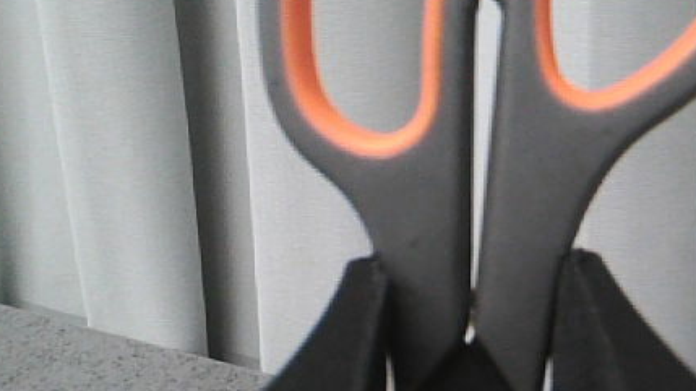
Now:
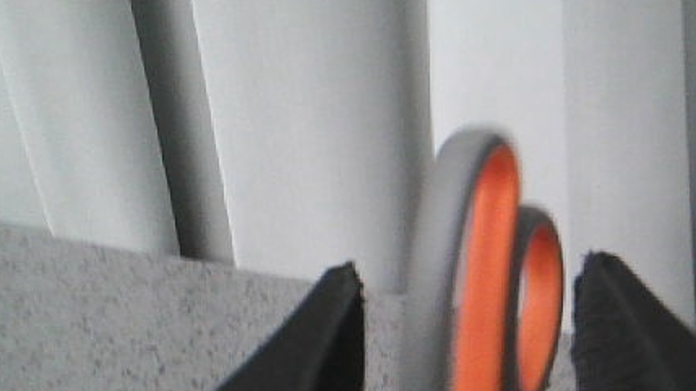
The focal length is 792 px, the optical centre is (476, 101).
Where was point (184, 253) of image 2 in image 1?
[212, 356]
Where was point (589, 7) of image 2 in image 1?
hidden
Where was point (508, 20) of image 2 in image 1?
hidden
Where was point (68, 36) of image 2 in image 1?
[126, 142]
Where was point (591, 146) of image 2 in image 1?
hidden
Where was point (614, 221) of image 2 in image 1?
hidden
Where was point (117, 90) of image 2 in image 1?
[166, 193]
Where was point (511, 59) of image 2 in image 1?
hidden
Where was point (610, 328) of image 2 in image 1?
on the gripper
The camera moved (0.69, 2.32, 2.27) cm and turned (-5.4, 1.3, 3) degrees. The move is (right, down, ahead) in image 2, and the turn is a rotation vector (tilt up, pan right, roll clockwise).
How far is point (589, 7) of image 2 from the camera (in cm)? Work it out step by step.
Match in image 1: hidden, so can't triangulate
Estimated depth: about 31.7 cm
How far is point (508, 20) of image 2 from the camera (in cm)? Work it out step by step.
Match in image 1: hidden, so can't triangulate
Estimated depth: about 33.3 cm
